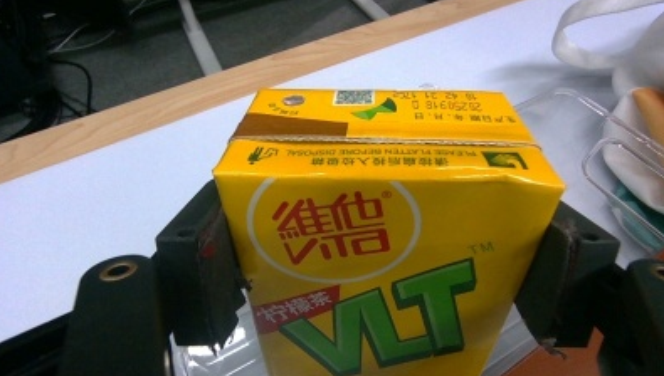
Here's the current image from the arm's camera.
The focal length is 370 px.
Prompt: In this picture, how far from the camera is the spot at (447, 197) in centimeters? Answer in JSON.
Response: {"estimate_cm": 7.2}

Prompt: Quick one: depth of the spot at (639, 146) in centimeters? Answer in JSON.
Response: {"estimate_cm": 24.4}

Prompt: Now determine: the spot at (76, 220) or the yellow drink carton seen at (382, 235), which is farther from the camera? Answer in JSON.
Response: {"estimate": "spot at (76, 220)"}

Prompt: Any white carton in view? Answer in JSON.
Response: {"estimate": false}

